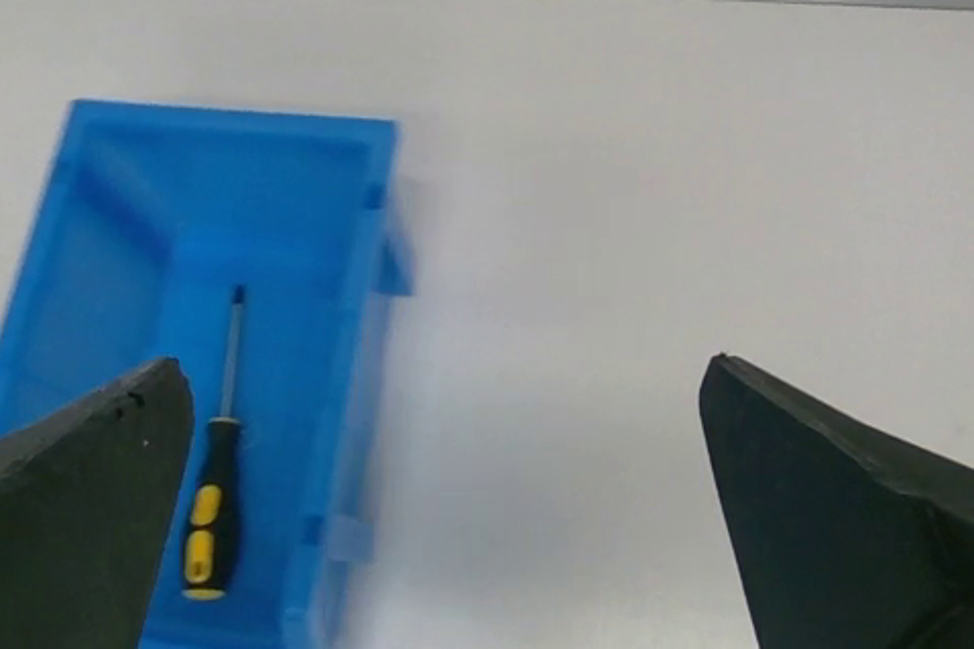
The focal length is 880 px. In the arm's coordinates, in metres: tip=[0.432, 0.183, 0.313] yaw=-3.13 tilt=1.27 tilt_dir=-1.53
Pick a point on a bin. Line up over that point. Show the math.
Bin: pixel (350, 365)
Where the gripper would land: (507, 534)
Error right in the image ≈ -0.055 m
Error up in the image ≈ 0.053 m
Image right, in the arm's axes = (cos(yaw), sin(yaw)) = (cos(-3.13), sin(-3.13)) = (-1.000, -0.012)
Image up, in the arm's axes = (-sin(yaw), cos(yaw)) = (0.012, -1.000)
Move = error right * image right + error up * image up = -0.055 * (-1.000, -0.012) + 0.053 * (0.012, -1.000) = (0.056, -0.052) m
Goal = tip + move = (0.432, 0.183) + (0.056, -0.052) = (0.488, 0.131) m
Distance to move = sqrt(0.056^2 + (-0.052)^2) = 0.076 m
Lined up to begin with (within 0.02 m)? 0.076 >= 0.02, so no
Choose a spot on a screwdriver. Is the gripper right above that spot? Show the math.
Screwdriver: pixel (206, 503)
Where the gripper would land: (507, 534)
Error right in the image ≈ -0.140 m
Error up in the image ≈ 0.013 m
Image right, in the arm's axes = (cos(yaw), sin(yaw)) = (cos(-3.13), sin(-3.13)) = (-1.000, -0.012)
Image up, in the arm's axes = (-sin(yaw), cos(yaw)) = (0.012, -1.000)
Move = error right * image right + error up * image up = -0.140 * (-1.000, -0.012) + 0.013 * (0.012, -1.000) = (0.140, -0.011) m
Goal = tip + move = (0.432, 0.183) + (0.140, -0.011) = (0.572, 0.172) m
Distance to move = sqrt(0.140^2 + (-0.011)^2) = 0.140 m
Lined up (within 0.02 m)? 0.140 >= 0.02, so no
